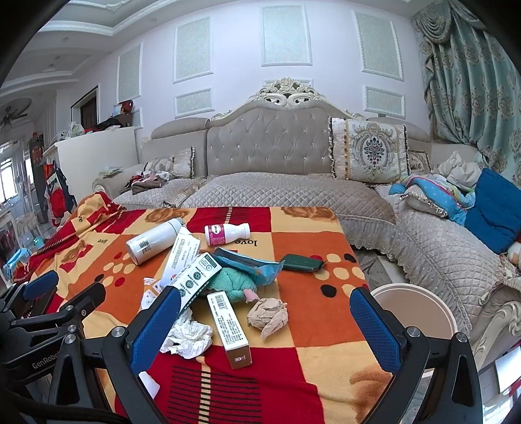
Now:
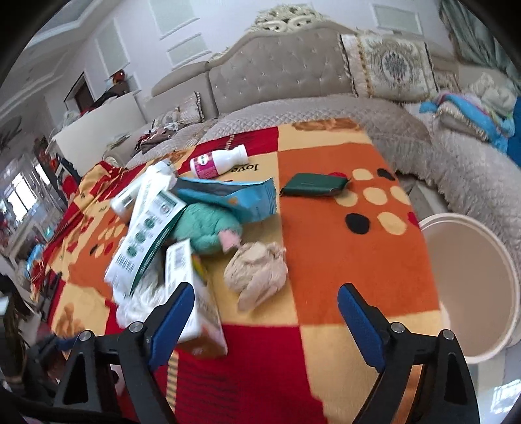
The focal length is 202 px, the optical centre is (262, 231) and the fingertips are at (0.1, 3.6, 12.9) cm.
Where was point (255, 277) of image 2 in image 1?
[273, 317]
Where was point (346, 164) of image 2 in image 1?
[323, 249]
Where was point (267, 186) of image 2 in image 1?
[280, 265]
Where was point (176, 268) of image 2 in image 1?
[221, 309]
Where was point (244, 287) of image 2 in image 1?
[266, 323]
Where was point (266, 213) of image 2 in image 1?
[271, 280]
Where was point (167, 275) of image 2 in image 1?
[214, 312]
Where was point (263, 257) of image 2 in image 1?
[276, 306]
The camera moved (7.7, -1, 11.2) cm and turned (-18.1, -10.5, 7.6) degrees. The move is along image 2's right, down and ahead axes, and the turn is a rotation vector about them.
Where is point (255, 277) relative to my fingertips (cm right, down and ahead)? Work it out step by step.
Match in image 1: (273, 317)
Lens distortion: small
Without the rotation = (273, 317) rotated by (18.1, 10.5, -7.6) degrees = (316, 246)
Shift in x = 316 - 255 = 61 px
Pixels from centre = 316 - 262 = 54 px
Depth = (focal length * move right - pixels from centre * move ahead) / shift = (202 * 7.7 - 54 * 11.2) / 61 = (1555.4 - 604.8) / 61 = 950.6 / 61 = 15.6 cm
Right of the camera = (x - centre x) * depth / focal length = (255 - 262) * 15.6 / 202 = -0.5 cm
Down from the camera = (y - centre y) * depth / focal length = (277 - 231) * 15.6 / 202 = 3.6 cm
From the fingertips = (right, down, depth) - fingertips = (-0.5, 3.6, 15.6) - (0.1, 3.6, 12.9) = (-0.6, 0.0, 2.7) cm
If I closed now, would that point be between the fingertips? no
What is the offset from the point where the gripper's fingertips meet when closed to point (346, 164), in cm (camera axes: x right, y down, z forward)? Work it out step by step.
Match in image 1: (323, 249)
Lens distortion: too large to triangulate
Depth ≈ 29.3 cm
Right of the camera ≈ 13.7 cm
Down from the camera ≈ -10.9 cm
From the fingertips = (right, down, depth) - fingertips = (13.7, -10.9, 29.3) - (0.1, 3.6, 12.9) = (13.6, -14.5, 16.4) cm
If I closed now, would that point be between the fingertips? no
